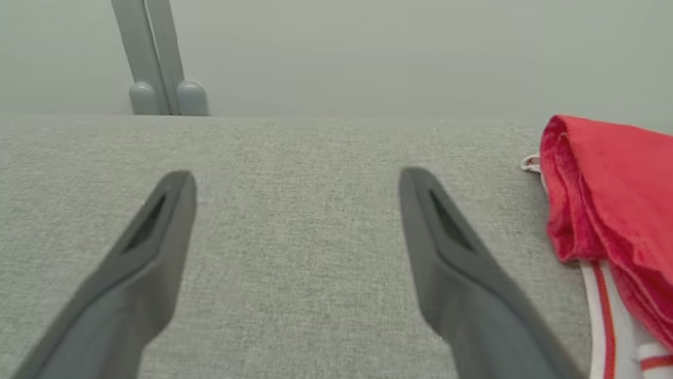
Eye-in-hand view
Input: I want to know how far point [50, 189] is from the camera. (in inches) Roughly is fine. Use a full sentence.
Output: The distance between the lens and point [50, 189] is 11 in.
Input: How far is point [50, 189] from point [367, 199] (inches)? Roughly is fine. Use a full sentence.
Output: The Euclidean distance from point [50, 189] to point [367, 199] measures 7 in.
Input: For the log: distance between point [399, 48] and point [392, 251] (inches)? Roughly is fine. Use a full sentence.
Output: As the crow flies, point [399, 48] to point [392, 251] is 18 in.
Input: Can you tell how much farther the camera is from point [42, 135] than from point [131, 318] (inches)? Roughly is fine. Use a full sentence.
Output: Point [42, 135] sits deeper in the scene than point [131, 318], by 10 in.
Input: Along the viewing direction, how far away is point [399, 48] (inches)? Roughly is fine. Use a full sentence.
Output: In this image, the depth of point [399, 48] is roughly 25 in.
